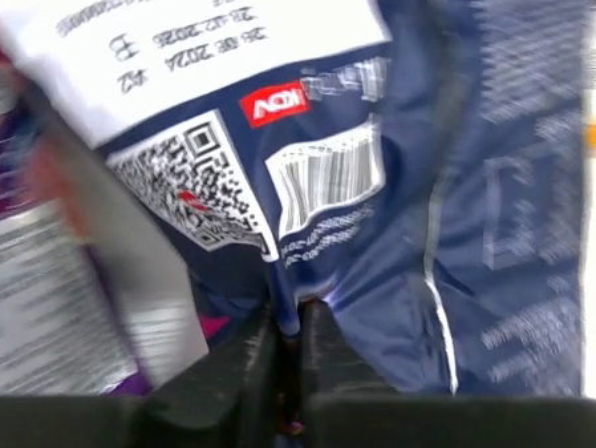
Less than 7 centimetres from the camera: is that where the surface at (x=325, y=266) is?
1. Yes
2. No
2. No
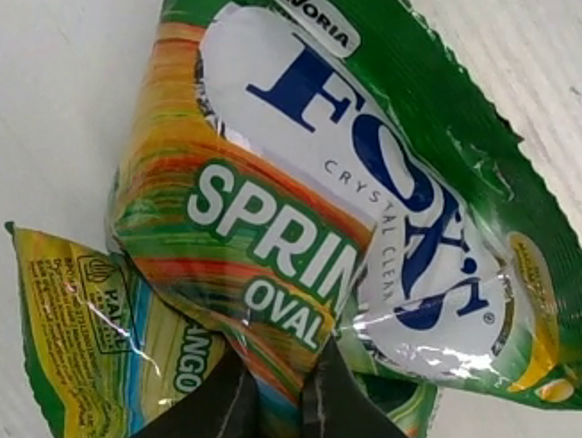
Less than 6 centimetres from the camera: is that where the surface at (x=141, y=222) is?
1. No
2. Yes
1. No
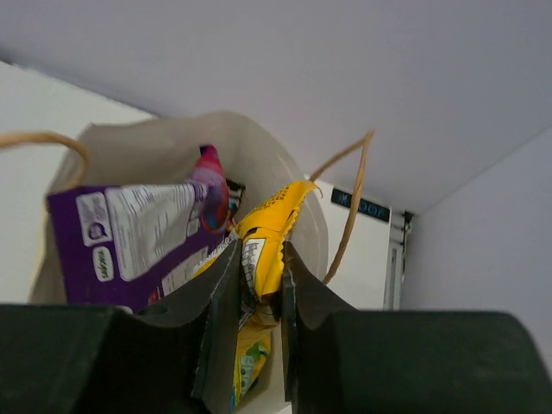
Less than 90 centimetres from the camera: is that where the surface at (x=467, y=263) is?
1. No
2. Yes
2. Yes
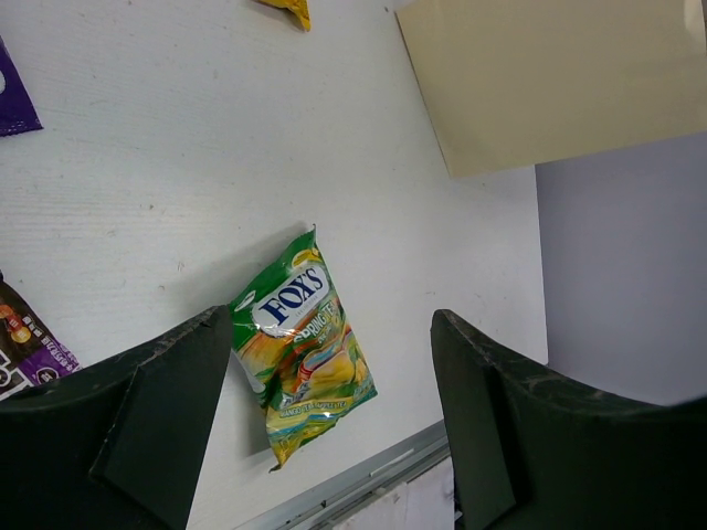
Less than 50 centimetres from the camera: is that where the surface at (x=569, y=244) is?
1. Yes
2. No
2. No
